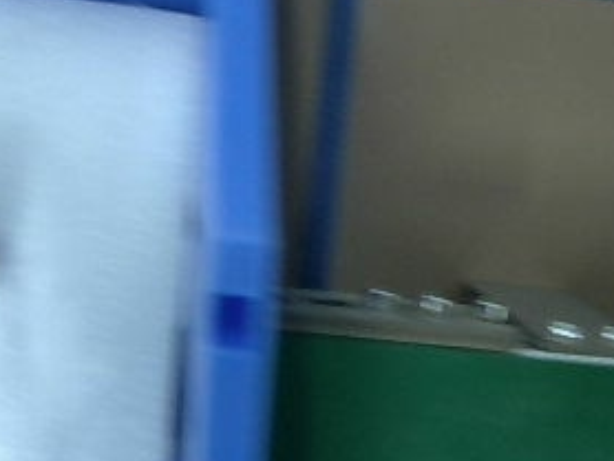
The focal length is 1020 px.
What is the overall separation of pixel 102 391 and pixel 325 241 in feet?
0.28

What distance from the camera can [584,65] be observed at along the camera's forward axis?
12.69 inches

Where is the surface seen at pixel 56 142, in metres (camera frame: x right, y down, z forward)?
(-0.067, -0.024, 0.269)

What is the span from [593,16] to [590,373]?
120mm

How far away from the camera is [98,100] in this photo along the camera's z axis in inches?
10.62

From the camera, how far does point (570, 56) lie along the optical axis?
0.32m

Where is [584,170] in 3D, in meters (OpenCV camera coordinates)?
(0.088, -0.019, 0.329)

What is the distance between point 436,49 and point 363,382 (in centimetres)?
11.3

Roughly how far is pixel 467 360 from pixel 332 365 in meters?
0.03

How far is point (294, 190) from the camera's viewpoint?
0.32m

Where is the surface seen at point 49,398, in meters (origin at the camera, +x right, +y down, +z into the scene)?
(-0.070, 0.046, 0.277)

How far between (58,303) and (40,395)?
0.03 metres

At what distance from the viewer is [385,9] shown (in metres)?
0.31

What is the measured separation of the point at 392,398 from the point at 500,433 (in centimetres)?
2.9

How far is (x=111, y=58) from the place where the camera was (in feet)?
0.89

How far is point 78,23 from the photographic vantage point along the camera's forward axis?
268 mm

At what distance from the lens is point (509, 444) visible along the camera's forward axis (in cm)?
26.1

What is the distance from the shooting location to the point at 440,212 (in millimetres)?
324
